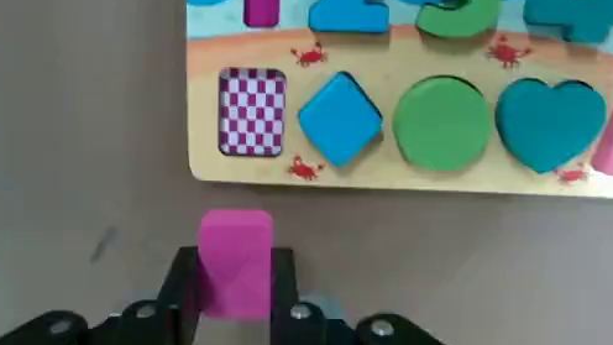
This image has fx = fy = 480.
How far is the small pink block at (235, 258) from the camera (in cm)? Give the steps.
Actual size ≈ 3.4 cm
Edges: (235, 210), (235, 318)
Apparent size = 318 − 210 = 108 px
Depth = focal length × actual size / apparent size = 480 × 3.4 / 108 = 15.1 cm
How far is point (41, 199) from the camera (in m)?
0.194
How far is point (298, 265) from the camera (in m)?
0.197
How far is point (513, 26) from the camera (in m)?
0.159
